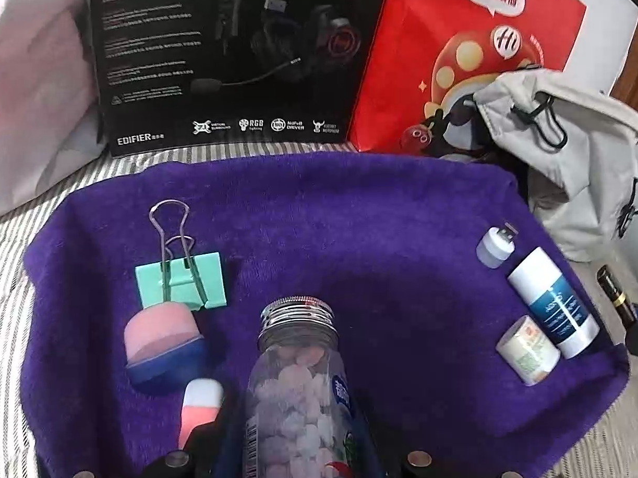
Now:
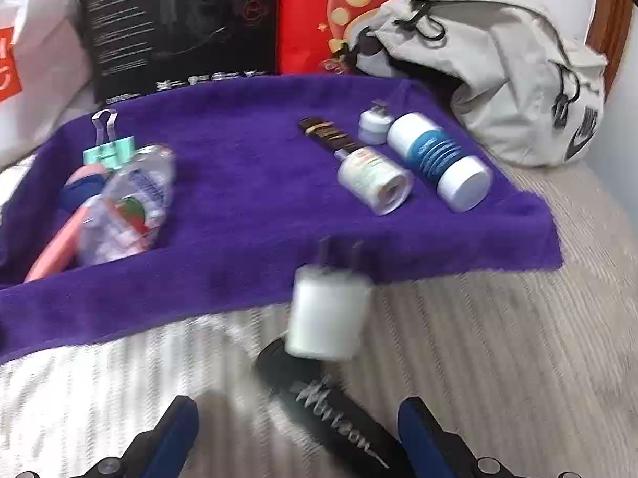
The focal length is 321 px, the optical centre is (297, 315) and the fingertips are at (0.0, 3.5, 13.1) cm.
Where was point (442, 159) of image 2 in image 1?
[569, 320]
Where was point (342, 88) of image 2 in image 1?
[447, 177]
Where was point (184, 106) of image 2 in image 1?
[267, 187]
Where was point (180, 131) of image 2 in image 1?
[264, 226]
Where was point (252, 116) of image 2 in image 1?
[355, 211]
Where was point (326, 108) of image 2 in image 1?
[429, 203]
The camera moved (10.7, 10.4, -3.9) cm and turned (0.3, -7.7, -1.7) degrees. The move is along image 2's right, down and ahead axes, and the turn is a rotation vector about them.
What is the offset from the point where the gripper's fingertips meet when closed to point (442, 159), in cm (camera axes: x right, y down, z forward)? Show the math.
Same point in image 1: (569, 320)
Lens distortion: too large to triangulate
Depth ≈ 16.8 cm
Right of the camera ≈ 9.0 cm
Down from the camera ≈ -9.8 cm
From the fingertips = (right, down, depth) − fingertips = (9.0, -9.8, 16.8) − (0.0, 3.5, 13.1) = (9.0, -13.3, 3.7) cm
Between the fingers? no
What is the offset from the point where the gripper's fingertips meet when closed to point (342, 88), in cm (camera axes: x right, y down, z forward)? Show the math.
Same point in image 1: (447, 177)
Lens distortion: too large to triangulate
Depth ≈ 23.5 cm
Right of the camera ≈ 4.2 cm
Down from the camera ≈ -20.6 cm
From the fingertips = (right, down, depth) − fingertips = (4.2, -20.6, 23.5) − (0.0, 3.5, 13.1) = (4.2, -24.1, 10.4) cm
Between the fingers? no
